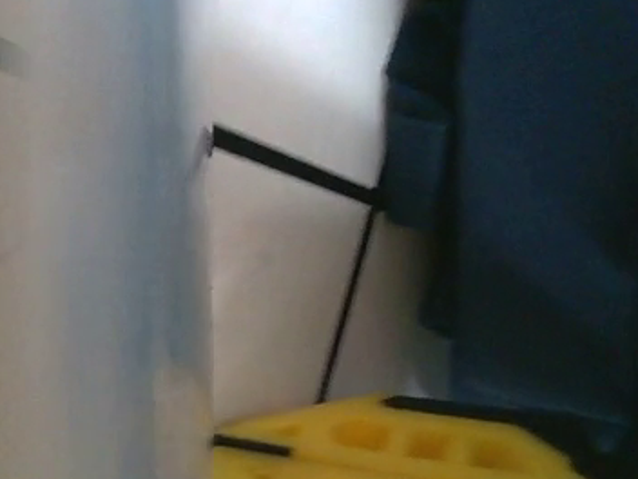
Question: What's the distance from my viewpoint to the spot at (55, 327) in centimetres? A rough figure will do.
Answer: About 10 centimetres.

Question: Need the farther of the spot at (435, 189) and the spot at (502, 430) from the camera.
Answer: The spot at (435, 189).

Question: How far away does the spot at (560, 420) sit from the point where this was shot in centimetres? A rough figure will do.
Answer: About 14 centimetres.

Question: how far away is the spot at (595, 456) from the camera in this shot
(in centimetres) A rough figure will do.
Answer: About 13 centimetres.

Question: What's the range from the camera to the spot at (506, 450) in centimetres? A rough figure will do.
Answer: About 13 centimetres.

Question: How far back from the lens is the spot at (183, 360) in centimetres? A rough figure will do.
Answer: About 12 centimetres.

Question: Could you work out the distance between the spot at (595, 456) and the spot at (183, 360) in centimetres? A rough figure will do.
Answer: About 7 centimetres.

